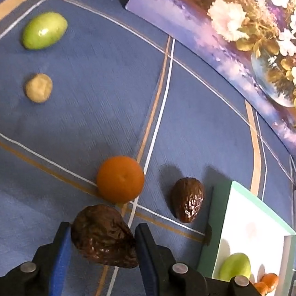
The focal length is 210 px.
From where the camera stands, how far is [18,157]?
0.139 m

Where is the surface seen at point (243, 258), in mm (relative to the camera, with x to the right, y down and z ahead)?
(120, 121, 203)

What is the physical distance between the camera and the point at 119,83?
8.61 inches

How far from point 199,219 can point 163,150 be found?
3.37 inches

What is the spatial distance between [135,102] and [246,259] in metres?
0.220

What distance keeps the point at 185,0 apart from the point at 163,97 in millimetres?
187

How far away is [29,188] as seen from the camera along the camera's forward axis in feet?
0.449

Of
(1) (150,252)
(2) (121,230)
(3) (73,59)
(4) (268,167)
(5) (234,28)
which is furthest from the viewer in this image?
(4) (268,167)

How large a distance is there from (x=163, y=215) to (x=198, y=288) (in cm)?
13.5

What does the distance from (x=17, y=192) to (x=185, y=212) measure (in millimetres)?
148

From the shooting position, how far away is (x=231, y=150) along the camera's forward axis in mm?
294

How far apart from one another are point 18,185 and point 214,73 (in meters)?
0.358

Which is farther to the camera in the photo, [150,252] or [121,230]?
[121,230]

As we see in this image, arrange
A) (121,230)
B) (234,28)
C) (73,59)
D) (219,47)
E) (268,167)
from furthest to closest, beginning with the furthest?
(268,167), (219,47), (234,28), (73,59), (121,230)

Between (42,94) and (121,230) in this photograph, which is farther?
(42,94)

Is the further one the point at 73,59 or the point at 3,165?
the point at 73,59

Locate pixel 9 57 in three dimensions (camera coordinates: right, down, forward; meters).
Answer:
(-0.128, -0.095, 0.159)

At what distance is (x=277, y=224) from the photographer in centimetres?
30.8

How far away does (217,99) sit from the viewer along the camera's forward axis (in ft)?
1.055

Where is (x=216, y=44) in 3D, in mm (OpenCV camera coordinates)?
(130, -183, 328)

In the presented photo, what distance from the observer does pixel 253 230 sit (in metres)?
0.279

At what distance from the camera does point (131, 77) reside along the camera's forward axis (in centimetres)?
23.2

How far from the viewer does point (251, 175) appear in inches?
12.14
